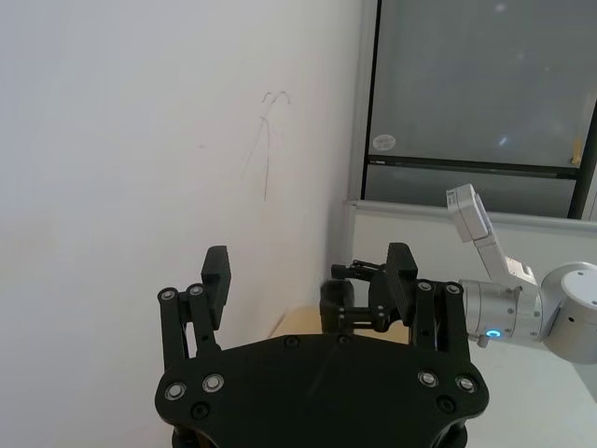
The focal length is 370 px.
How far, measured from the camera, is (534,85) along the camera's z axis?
4.251 feet

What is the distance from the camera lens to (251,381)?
4.17 inches

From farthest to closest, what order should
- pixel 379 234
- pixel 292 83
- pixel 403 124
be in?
pixel 403 124, pixel 379 234, pixel 292 83

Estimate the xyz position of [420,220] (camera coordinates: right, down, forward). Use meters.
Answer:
(0.360, -0.013, 1.078)

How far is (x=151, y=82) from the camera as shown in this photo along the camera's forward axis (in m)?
0.30

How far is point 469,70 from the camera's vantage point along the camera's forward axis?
134.1cm

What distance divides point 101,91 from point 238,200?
25.1 cm

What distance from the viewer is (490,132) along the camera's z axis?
4.487ft

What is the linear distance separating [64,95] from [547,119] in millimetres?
1537

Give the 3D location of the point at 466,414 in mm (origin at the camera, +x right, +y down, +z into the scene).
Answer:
(45, 51, 97)

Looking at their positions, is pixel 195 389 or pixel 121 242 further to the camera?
pixel 121 242

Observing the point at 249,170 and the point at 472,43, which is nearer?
the point at 249,170

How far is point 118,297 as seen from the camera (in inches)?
10.91

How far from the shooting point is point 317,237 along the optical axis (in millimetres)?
984

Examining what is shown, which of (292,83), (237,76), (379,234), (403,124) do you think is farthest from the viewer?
(403,124)

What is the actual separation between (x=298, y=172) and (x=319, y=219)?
0.26 meters

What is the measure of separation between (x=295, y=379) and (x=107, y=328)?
8.55 inches

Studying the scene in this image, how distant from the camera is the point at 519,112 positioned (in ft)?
4.36

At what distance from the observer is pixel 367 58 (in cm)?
138.2

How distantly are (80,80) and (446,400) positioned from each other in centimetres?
26.0

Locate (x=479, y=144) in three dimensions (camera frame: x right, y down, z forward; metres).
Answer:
(0.692, -0.307, 1.385)

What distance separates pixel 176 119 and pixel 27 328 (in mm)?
207

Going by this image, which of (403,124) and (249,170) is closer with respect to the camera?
(249,170)
